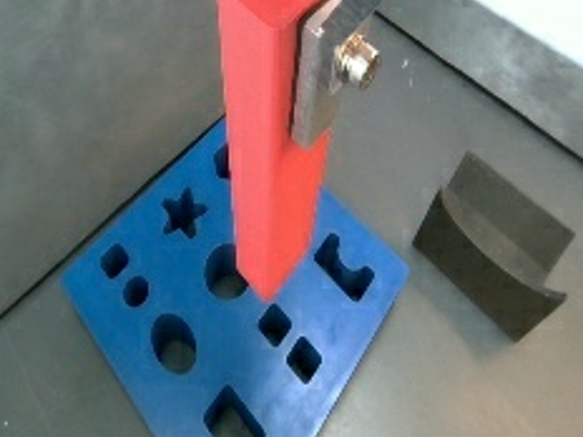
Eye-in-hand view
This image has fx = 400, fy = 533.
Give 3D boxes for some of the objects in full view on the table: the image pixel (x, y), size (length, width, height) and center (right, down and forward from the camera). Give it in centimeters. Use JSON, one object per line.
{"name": "black curved block", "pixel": [491, 239], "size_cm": [11.7, 10.9, 6.4], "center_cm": [21.1, -0.3, 42.7]}

